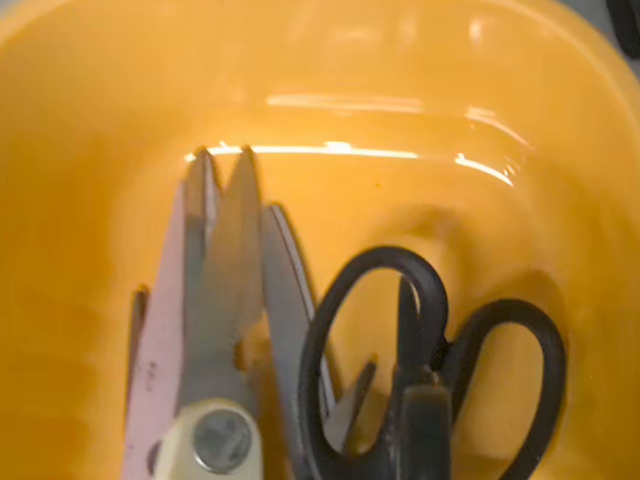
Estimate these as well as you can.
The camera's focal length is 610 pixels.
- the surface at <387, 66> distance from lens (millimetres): 162
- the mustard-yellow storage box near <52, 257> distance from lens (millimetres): 176
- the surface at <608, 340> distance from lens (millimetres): 134
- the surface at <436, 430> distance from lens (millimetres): 91
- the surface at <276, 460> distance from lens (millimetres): 177
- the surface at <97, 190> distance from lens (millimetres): 186
